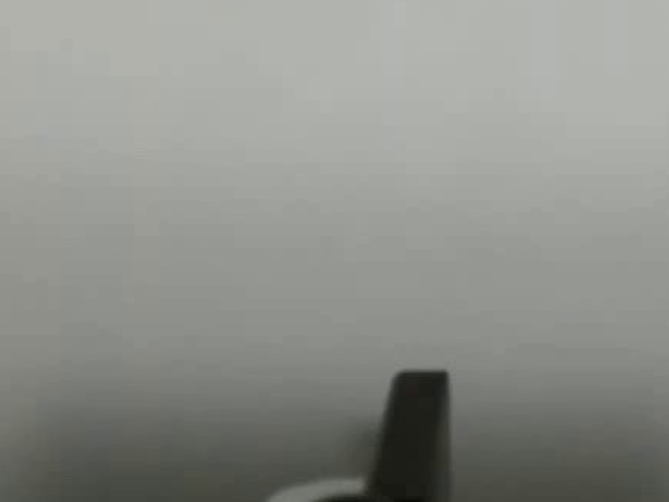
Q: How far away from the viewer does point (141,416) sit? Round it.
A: approx. 24 centimeters
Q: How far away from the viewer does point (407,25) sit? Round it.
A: approx. 20 centimeters
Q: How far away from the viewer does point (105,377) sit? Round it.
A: approx. 23 centimeters
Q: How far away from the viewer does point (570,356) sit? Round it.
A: approx. 22 centimeters
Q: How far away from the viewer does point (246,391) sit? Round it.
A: approx. 23 centimeters
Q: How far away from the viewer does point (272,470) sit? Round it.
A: approx. 24 centimeters
